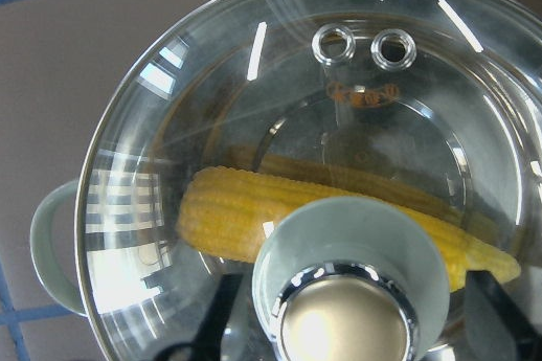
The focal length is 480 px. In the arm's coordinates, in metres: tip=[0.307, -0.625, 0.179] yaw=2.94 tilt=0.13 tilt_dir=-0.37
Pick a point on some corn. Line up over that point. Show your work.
Corn: at (227, 204)
Spot straight below the gripper: (354, 291)
Error right in the image: about -0.069 m
Error up in the image: about 0.006 m
Image right, in the arm's axes = (cos(yaw), sin(yaw)) = (cos(2.94), sin(2.94)) = (-0.980, 0.200)
Image up, in the arm's axes = (-sin(yaw), cos(yaw)) = (-0.200, -0.980)
Move = error right * image right + error up * image up = -0.069 * (-0.980, 0.200) + 0.006 * (-0.200, -0.980) = (0.066, -0.020) m
Goal = tip + move = (0.307, -0.625) + (0.066, -0.020) = (0.373, -0.645) m
Length of the move = sqrt(0.066^2 + (-0.020)^2) = 0.069 m
Already lined up (within 0.02 m)? 0.069 >= 0.02, so no
